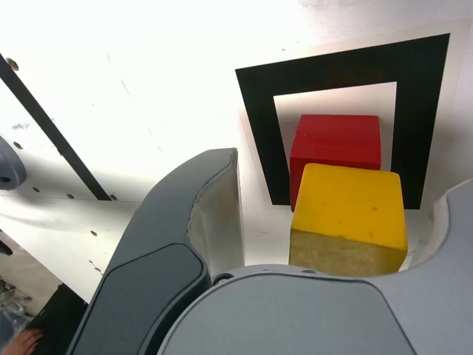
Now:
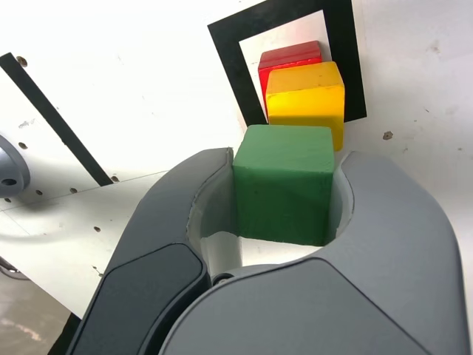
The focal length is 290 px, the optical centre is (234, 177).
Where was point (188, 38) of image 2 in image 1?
[209, 78]
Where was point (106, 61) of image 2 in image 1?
[108, 83]
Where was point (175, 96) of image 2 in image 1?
[186, 137]
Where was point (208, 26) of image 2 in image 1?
[236, 70]
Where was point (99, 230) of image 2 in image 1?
[96, 235]
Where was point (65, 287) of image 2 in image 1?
[62, 267]
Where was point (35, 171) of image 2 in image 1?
[31, 171]
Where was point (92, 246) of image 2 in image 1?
[89, 245]
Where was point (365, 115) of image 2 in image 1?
[419, 208]
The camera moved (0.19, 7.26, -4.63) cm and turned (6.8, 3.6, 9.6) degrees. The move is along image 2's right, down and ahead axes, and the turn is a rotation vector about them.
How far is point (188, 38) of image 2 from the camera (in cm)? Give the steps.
Match in image 1: (209, 78)
Lens distortion: small
With the camera's turn undone = (209, 78) rotated by (-6.8, -3.6, -9.6) degrees = (179, 121)
Parallax in y = 121 − 38 = 83 px
Pixels from centre = 121 − 177 = -56 px
Depth = (focal length × move down − pixels from centre × move ahead) ÷ parallax = (290 × 7.26 − (-56) × (-4.63)) ÷ 83 = (2105.4 − 259.28) ÷ 83 = 1846.12 ÷ 83 = 22.2 cm
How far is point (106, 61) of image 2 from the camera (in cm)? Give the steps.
Match in image 1: (108, 83)
Lens distortion: small
With the camera's turn undone = (108, 83) rotated by (-6.8, -3.6, -9.6) degrees = (78, 141)
Parallax in y = 141 − 61 = 80 px
Pixels from centre = 141 − 177 = -36 px
Depth = (focal length × move down − pixels from centre × move ahead) ÷ parallax = (290 × 7.26 − (-36) × (-4.63)) ÷ 80 = (2105.4 − 166.68) ÷ 80 = 1938.72 ÷ 80 = 24.2 cm
